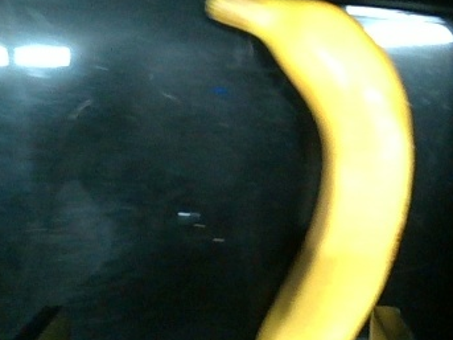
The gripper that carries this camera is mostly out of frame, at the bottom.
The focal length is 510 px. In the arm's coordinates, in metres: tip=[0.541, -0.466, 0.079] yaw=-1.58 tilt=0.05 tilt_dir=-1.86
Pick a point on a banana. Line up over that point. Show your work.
Banana: at (349, 85)
Going straight down, the gripper lands at: (223, 255)
Error right in the picture: about 0.052 m
Error up in the picture: about 0.079 m
Picture right, in the arm's axes = (cos(yaw), sin(yaw)) = (cos(-1.58), sin(-1.58)) = (-0.009, -1.000)
Picture up, in the arm's axes = (-sin(yaw), cos(yaw)) = (1.000, -0.009)
Move = error right * picture right + error up * picture up = 0.052 * (-0.009, -1.000) + 0.079 * (1.000, -0.009) = (0.079, -0.053) m
New position = tip + move = (0.541, -0.466) + (0.079, -0.053) = (0.620, -0.519) m
Distance to move = sqrt(0.079^2 + (-0.053)^2) = 0.095 m
Lined up already (within 0.02 m)? 0.095 >= 0.02, so no
